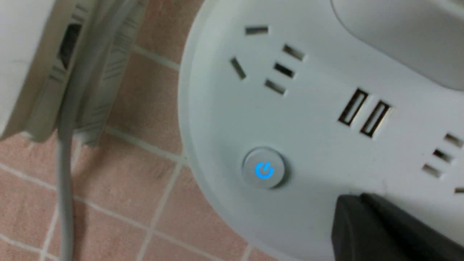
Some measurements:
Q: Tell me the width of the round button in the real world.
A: approx. 15 millimeters
